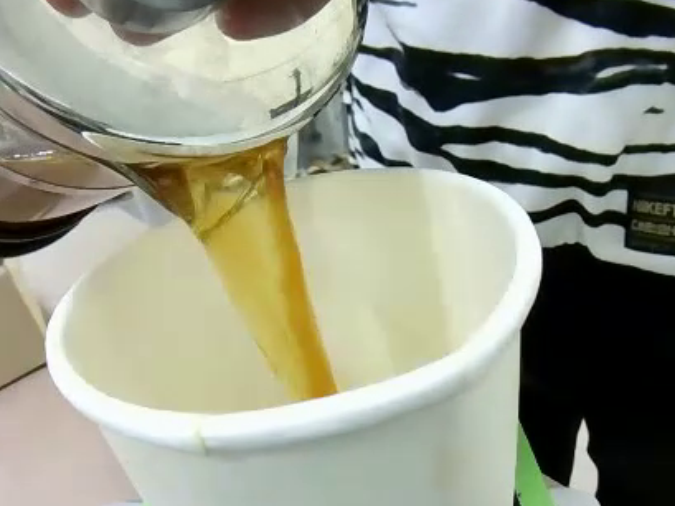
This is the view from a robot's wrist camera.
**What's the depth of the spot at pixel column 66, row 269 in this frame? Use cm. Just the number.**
65.2

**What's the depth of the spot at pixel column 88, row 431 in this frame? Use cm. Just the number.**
36.5

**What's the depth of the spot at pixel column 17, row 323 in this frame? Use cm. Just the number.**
43.5

